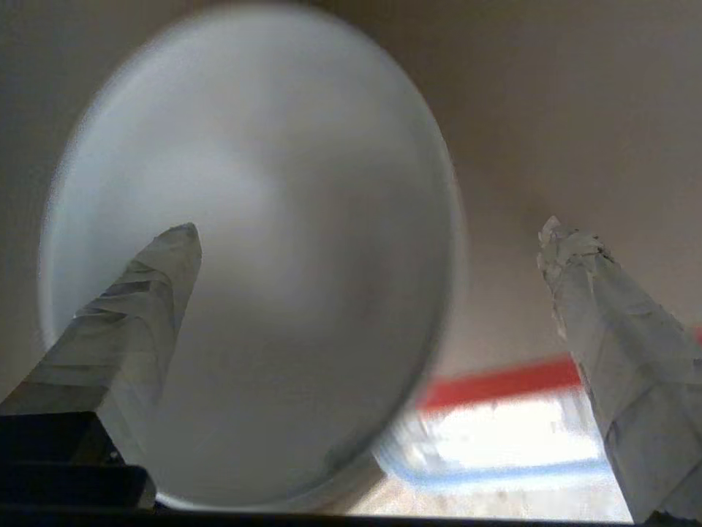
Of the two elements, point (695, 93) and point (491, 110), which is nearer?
point (695, 93)

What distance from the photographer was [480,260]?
0.152 m

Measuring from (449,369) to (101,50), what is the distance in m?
0.223

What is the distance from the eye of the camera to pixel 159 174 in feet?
0.474

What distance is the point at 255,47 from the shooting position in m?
0.133

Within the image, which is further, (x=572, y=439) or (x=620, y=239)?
(x=572, y=439)

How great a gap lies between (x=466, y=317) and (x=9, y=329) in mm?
227

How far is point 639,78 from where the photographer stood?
139 mm

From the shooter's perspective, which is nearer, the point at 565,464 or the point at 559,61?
the point at 559,61

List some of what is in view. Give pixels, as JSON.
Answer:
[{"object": "dish", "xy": [246, 249]}]

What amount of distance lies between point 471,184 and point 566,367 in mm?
64

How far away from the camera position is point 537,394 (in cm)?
13.7

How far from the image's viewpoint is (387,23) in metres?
0.179

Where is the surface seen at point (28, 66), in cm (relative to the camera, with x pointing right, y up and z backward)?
(-17.8, 10.8, -25.1)

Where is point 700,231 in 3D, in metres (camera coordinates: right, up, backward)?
(0.094, 0.009, -0.129)

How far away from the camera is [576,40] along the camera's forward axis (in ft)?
0.484

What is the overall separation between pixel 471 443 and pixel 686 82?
0.868 ft

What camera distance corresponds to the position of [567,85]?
147 millimetres
